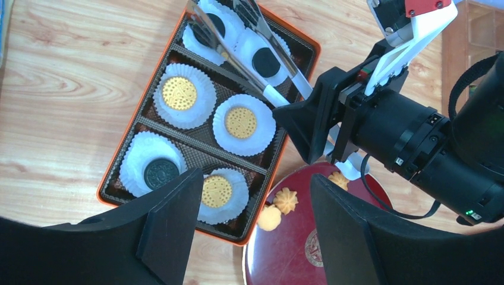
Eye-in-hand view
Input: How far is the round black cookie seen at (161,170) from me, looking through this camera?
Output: 35.1 centimeters
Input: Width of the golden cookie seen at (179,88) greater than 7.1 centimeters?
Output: No
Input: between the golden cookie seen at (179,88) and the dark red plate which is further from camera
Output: The dark red plate
